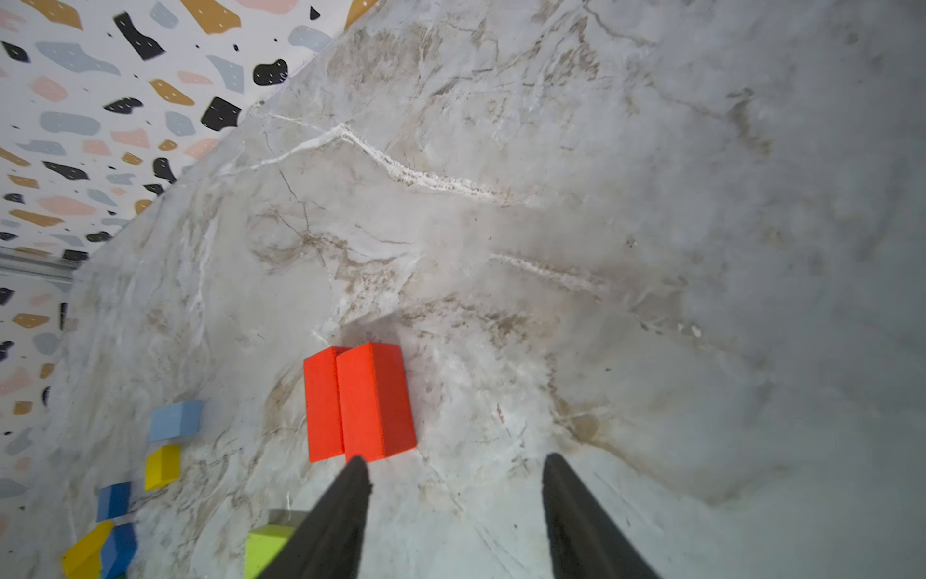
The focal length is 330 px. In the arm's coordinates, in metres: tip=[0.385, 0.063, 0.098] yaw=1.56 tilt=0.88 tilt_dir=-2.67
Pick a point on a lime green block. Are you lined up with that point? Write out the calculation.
Lime green block: at (268, 537)
Spot straight below the gripper: (534, 436)
Error right in the picture ~ -0.182 m
Error up in the picture ~ -0.068 m
Picture right, in the arm's axes = (cos(yaw), sin(yaw)) = (cos(1.56), sin(1.56)) = (0.011, 1.000)
Picture up, in the arm's axes = (-sin(yaw), cos(yaw)) = (-1.000, 0.011)
Move = error right * picture right + error up * picture up = -0.182 * (0.011, 1.000) + (-0.068) * (-1.000, 0.011) = (0.066, -0.183) m
Goal = tip + move = (0.385, 0.063) + (0.066, -0.183) = (0.451, -0.120) m
Distance to move = sqrt(0.066**2 + (-0.183)**2) = 0.195 m
Lined up (within 0.02 m)? 0.195 >= 0.02, so no
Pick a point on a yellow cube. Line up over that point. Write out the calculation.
Yellow cube: at (162, 465)
Spot straight below the gripper: (534, 436)
Error right in the picture ~ -0.350 m
Error up in the picture ~ -0.041 m
Picture right, in the arm's axes = (cos(yaw), sin(yaw)) = (cos(1.56), sin(1.56)) = (0.011, 1.000)
Picture up, in the arm's axes = (-sin(yaw), cos(yaw)) = (-1.000, 0.011)
Move = error right * picture right + error up * picture up = -0.350 * (0.011, 1.000) + (-0.041) * (-1.000, 0.011) = (0.037, -0.350) m
Goal = tip + move = (0.385, 0.063) + (0.037, -0.350) = (0.422, -0.287) m
Distance to move = sqrt(0.037**2 + (-0.350)**2) = 0.352 m
Lined up to begin with (within 0.02 m)? 0.352 >= 0.02, so no
